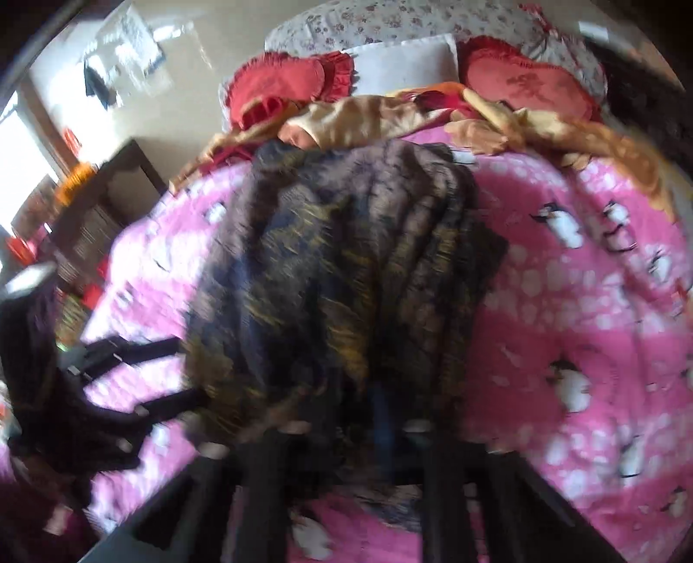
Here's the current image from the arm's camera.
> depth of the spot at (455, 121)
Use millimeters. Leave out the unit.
256
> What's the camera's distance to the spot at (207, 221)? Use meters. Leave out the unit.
0.289
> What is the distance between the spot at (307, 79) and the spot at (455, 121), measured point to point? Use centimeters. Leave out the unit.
46.4
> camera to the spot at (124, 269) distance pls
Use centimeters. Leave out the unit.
37.1
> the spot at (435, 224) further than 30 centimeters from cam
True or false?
False
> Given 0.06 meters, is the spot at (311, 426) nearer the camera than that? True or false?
False
